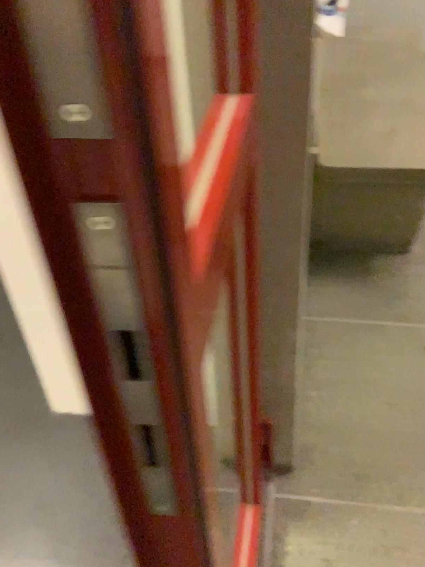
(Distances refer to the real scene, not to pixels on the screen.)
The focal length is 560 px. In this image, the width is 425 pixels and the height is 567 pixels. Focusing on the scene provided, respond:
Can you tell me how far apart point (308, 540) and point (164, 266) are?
1229mm

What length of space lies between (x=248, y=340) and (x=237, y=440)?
25 cm

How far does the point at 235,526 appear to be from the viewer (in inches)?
51.4

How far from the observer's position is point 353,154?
198 centimetres

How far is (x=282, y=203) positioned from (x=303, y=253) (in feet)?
3.74

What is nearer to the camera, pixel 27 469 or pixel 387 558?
pixel 387 558

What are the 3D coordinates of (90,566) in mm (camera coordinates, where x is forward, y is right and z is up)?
(1374, -290, -675)

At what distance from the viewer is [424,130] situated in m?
2.09

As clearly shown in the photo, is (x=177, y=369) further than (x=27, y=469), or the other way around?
(x=27, y=469)

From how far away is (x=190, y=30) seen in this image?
0.83 m

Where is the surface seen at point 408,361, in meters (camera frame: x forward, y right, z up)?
(1.81, 0.63, -0.25)

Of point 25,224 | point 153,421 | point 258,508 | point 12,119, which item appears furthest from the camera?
point 258,508

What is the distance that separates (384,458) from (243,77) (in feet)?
3.88

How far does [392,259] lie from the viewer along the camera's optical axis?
7.33ft

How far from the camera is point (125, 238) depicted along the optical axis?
1.10ft

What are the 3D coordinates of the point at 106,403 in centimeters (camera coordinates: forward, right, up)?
(42, -8, -9)

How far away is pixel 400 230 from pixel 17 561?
171cm

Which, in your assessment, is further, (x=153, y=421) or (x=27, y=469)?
(x=27, y=469)

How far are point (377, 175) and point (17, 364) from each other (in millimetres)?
1384

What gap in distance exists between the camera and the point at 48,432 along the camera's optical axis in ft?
5.55

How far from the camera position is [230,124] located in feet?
2.24

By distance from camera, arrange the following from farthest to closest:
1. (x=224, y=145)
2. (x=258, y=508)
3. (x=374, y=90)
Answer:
(x=374, y=90) → (x=258, y=508) → (x=224, y=145)

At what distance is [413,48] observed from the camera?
2.84m
